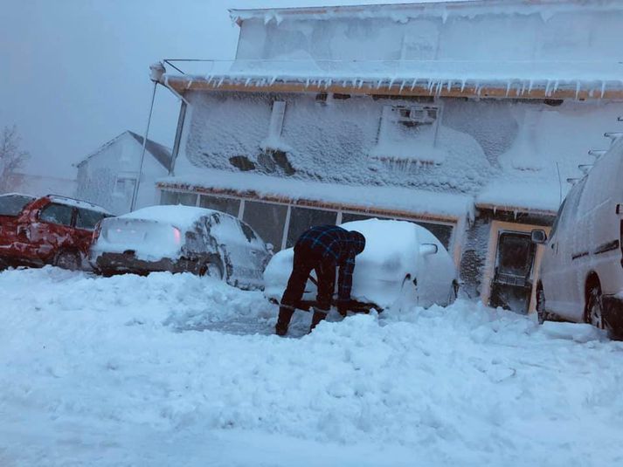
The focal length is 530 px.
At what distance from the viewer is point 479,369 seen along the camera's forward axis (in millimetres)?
3646

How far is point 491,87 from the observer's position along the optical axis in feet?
38.0

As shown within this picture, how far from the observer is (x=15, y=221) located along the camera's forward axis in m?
8.20

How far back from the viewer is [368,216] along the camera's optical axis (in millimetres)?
12195

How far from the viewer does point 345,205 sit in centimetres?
1212

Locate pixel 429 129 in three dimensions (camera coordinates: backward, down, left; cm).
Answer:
(-1241, -245, -278)

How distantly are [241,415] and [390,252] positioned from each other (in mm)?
3052

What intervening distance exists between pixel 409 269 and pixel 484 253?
6.49 metres

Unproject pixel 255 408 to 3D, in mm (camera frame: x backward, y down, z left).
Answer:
(-3023, 1004, 321)

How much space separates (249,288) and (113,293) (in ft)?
10.1

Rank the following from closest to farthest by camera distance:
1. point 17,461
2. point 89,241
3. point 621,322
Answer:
point 17,461, point 621,322, point 89,241

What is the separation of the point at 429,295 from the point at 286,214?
6953mm

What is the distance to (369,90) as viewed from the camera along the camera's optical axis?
41.3 feet

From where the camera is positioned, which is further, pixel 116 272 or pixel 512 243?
pixel 512 243

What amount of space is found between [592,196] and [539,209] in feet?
20.0

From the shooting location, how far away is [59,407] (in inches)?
114

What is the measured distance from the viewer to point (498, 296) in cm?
1138

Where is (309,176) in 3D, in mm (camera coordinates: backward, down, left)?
(-13125, -1416, 44)

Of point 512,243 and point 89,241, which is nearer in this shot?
point 89,241

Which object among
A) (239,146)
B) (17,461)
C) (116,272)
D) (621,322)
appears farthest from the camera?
(239,146)

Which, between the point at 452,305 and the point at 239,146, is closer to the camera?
the point at 452,305

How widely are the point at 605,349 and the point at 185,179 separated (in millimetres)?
11567

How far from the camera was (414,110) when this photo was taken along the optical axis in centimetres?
1255
